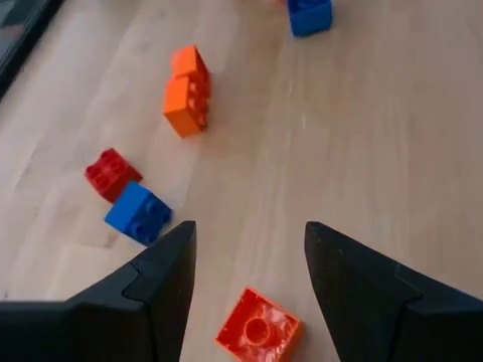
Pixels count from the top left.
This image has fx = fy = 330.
### Getting the small orange block located at (258,327) to the red block located at (109,174) means moving it which way on screen, right or left?
a. right
b. left
b. left

### Suppose the red block located at (109,174) doesn't move. Would the small orange block located at (258,327) have to travel farther from the camera or closer to the camera to reach it?
a. closer
b. farther
b. farther

### To end up at the red block located at (109,174), should the orange brick located at (188,92) be nudged left or right?
a. right
b. left
b. left

### Judging by the picture, is the gripper right of the blue block located at (138,213) or left of it?
a. right
b. left
a. right

### Benchmarked against the orange brick located at (188,92), is the small orange block located at (258,327) farther or closer from the viewer's standpoint?
a. closer
b. farther
a. closer

